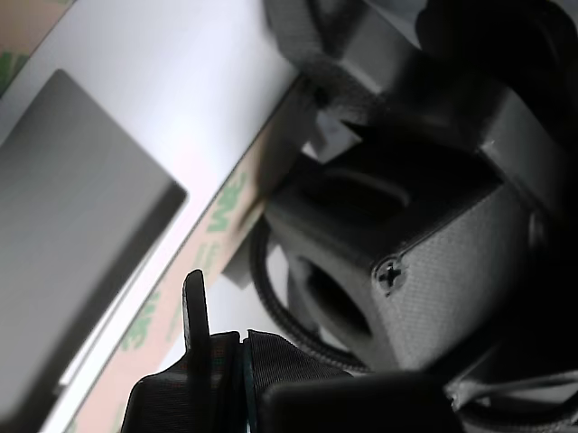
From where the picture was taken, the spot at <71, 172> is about 14.6 cm away.
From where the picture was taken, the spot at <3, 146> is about 12.4 cm away.
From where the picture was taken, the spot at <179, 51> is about 15.7 cm away.
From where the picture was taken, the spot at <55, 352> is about 17.2 cm away.
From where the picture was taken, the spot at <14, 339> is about 15.5 cm away.
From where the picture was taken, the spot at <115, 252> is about 17.4 cm away.
